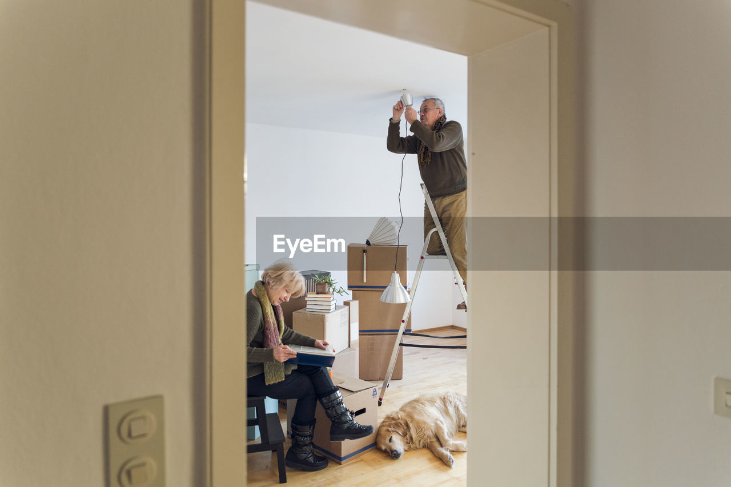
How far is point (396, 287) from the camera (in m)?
3.68
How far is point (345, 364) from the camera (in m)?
3.82
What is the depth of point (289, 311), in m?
3.93
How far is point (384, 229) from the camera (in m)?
4.55
